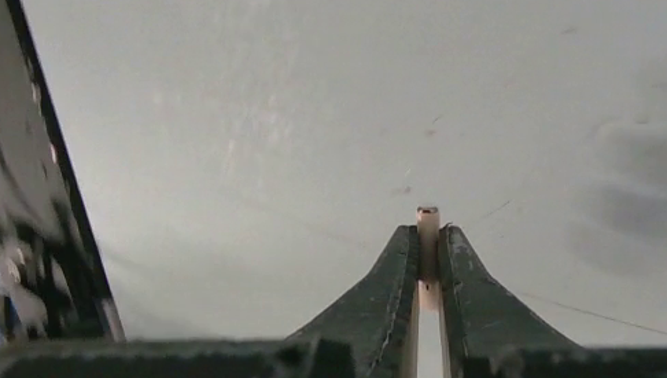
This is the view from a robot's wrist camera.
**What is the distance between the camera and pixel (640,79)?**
about 14.0 centimeters

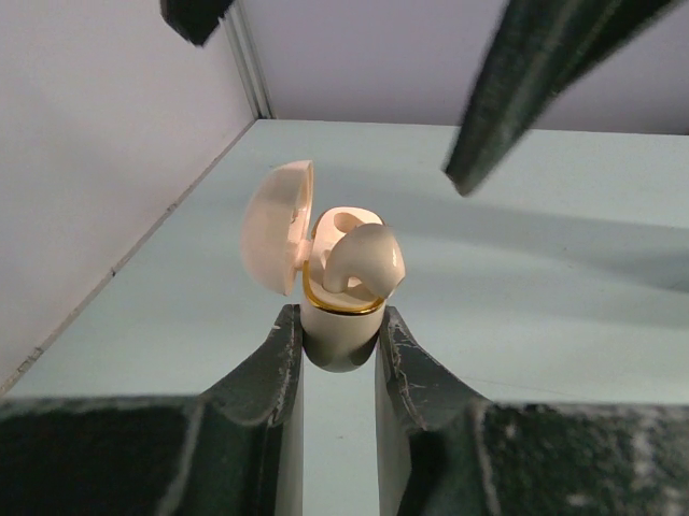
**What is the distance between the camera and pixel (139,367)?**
about 48.1 centimeters

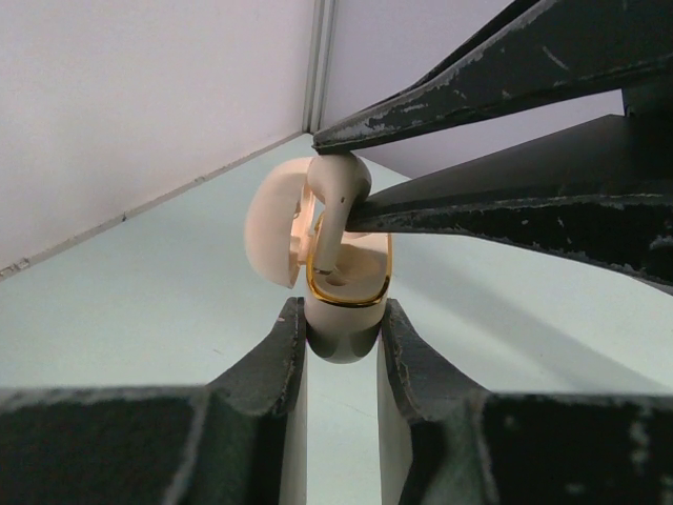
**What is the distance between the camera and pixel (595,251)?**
about 7.6 centimeters

